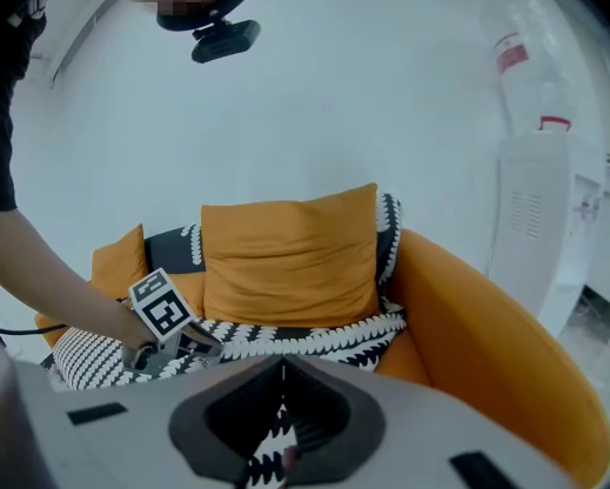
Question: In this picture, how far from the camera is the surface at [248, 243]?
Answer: about 435mm

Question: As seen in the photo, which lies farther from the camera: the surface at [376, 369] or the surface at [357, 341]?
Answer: the surface at [357, 341]

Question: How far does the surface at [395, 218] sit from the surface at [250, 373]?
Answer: about 546mm

